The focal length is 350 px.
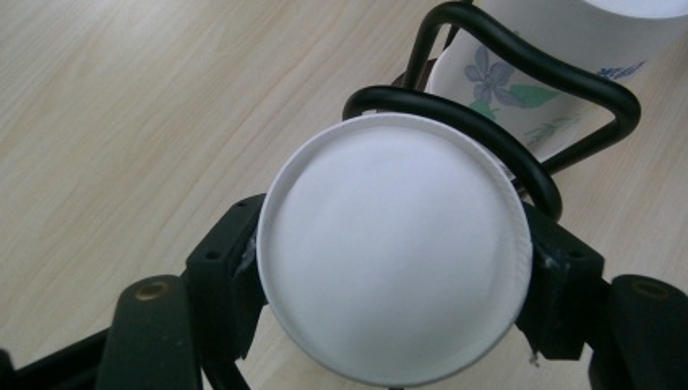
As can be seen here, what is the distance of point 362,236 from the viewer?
0.073 m

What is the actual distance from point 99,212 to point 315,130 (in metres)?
0.144

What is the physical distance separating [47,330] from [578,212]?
32.3 cm

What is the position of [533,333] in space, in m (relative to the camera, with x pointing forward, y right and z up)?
(0.075, 0.040, -0.030)

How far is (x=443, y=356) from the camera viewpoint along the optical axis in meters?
0.070

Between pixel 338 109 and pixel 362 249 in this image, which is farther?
pixel 338 109

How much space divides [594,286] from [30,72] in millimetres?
335

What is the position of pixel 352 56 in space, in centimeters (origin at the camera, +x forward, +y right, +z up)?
(24.2, 0.6, 9.6)

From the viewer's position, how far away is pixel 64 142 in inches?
9.05

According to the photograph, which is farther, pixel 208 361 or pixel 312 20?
pixel 312 20

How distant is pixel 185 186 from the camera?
22.1 cm

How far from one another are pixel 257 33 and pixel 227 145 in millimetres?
86

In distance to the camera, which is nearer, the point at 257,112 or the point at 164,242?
the point at 164,242

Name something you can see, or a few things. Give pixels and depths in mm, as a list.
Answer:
- upturned paper cup [393, 247]: 72 mm

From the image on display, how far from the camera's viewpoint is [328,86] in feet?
0.778

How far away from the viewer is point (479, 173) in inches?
2.89

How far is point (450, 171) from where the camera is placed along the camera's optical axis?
0.241ft

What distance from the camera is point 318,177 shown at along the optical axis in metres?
0.077
